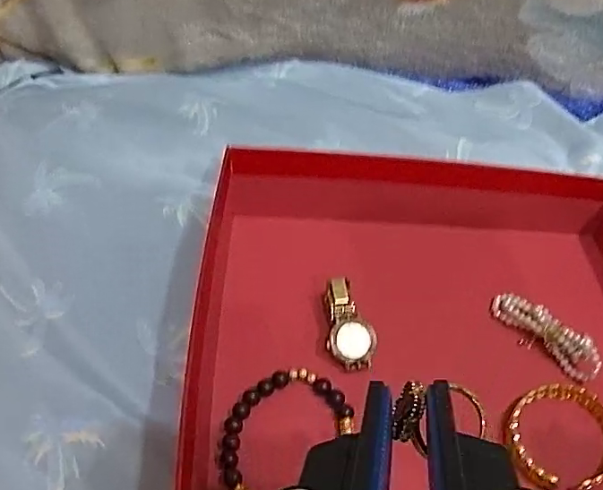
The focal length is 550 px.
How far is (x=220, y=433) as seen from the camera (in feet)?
0.738

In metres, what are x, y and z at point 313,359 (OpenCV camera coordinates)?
(0.005, 0.054, 0.256)

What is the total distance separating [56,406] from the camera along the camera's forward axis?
22.8cm

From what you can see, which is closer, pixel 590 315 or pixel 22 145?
pixel 590 315

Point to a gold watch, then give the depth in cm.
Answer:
[351, 334], 25.4 cm

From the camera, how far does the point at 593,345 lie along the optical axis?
0.817 feet

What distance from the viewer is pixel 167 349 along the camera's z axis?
0.838 feet

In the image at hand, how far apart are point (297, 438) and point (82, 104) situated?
0.938 feet

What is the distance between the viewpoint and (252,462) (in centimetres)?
21.7

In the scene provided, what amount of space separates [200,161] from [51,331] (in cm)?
14.4

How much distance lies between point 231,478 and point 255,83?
0.946 ft

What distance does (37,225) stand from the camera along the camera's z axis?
294 millimetres

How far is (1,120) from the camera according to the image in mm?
353

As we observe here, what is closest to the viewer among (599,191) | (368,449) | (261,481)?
(368,449)

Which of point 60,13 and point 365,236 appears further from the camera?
point 60,13

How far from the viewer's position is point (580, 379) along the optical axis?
249 mm

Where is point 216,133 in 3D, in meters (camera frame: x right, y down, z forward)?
(-0.057, -0.072, 0.357)

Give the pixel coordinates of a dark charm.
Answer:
[410, 425]

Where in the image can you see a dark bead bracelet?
(236, 432)

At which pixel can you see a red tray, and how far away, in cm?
(407,174), 30.1 cm

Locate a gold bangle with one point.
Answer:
(564, 450)

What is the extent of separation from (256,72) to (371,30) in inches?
3.72
